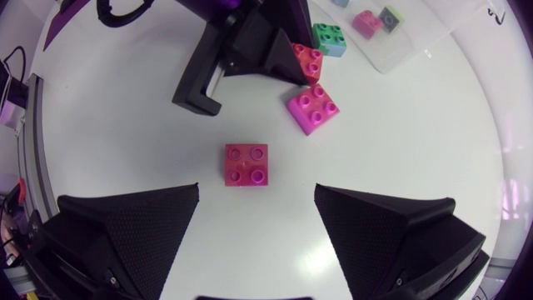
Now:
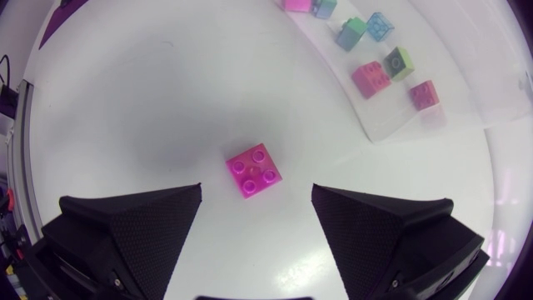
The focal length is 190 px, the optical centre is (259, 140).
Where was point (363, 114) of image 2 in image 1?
[367, 50]
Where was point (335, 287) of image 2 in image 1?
hidden
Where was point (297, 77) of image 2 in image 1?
hidden
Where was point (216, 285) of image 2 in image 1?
[267, 217]
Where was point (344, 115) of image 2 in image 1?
[352, 50]
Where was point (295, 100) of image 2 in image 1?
hidden
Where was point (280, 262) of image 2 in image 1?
[327, 179]
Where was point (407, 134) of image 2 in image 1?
[407, 68]
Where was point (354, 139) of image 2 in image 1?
[365, 68]
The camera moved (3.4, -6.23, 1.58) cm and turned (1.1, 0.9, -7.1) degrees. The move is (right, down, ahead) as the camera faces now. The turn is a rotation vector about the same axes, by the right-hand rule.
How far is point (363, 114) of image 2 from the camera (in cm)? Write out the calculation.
Same point in image 1: (367, 50)
Lens distortion: too large to triangulate
Estimated depth ≈ 17.4 cm
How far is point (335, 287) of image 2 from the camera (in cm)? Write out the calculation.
Same point in image 1: hidden, so can't triangulate
Estimated depth ≈ 13.4 cm
